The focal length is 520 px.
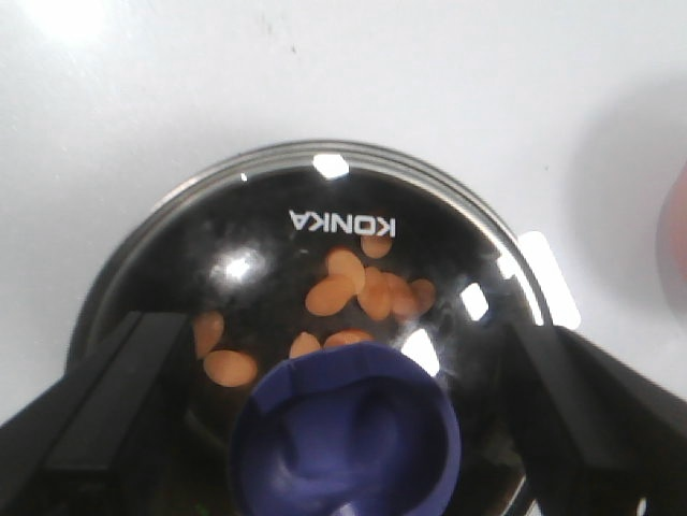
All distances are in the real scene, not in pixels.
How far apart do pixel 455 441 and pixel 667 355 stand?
21.3 centimetres

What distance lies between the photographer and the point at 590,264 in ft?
0.940

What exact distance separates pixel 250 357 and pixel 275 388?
12.8 centimetres

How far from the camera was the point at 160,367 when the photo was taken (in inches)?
3.51

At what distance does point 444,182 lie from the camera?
0.618 ft

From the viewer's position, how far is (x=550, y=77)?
0.281 metres

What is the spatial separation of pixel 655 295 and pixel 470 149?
0.131m

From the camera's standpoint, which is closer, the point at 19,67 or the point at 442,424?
the point at 442,424

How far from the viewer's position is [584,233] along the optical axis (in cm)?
28.5

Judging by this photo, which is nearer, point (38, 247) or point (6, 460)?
point (6, 460)

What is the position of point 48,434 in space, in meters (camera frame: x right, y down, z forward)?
(-0.040, 0.027, 0.073)

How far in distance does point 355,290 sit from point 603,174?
0.149m

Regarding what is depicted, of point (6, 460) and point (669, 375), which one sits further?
point (669, 375)

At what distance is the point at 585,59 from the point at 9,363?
33.0 cm

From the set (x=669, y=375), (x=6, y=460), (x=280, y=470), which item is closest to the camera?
(x=6, y=460)

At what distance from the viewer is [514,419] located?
0.100 metres

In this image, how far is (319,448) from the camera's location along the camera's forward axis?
0.140 m

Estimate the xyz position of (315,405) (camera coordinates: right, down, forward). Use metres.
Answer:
(-0.008, 0.045, 0.140)

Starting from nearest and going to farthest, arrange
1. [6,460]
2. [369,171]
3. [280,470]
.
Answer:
[6,460] → [280,470] → [369,171]

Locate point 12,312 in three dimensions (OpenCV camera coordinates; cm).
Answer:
(-15.9, 3.7, 25.4)

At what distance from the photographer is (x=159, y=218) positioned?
17.4 cm

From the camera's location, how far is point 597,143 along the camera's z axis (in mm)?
285

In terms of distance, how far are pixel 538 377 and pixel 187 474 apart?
195mm
